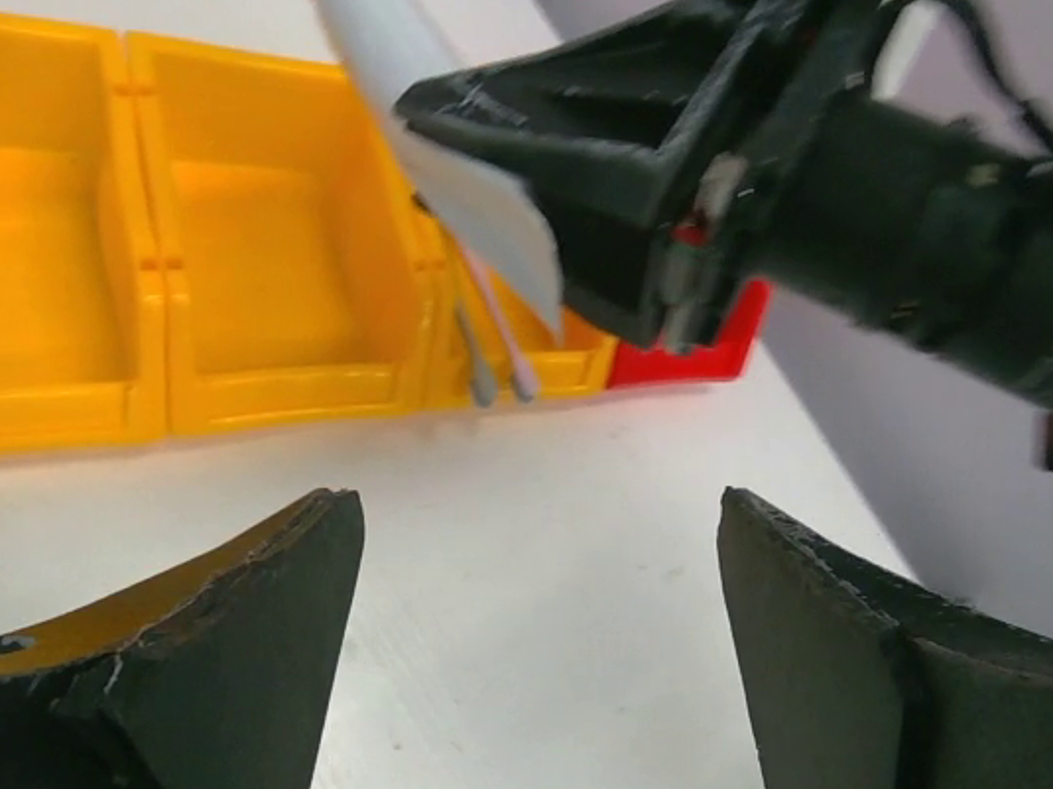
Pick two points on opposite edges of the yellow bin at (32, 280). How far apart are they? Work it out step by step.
True size ~ 18.1 cm
Edge pixels: (34, 20), (34, 447)
Size in the image = 447 - 20 = 427 px
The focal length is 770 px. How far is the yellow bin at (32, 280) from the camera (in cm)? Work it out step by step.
Distance from the camera = focal length * true size / size in the image = 770 * 18.1 / 427 = 32.6 cm
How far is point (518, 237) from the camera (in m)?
0.218
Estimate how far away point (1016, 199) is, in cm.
18.4
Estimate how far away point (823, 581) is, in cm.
9.6
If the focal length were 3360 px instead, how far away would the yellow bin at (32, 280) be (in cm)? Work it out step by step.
Distance from the camera = focal length * true size / size in the image = 3360 * 18.1 / 427 = 142.4 cm
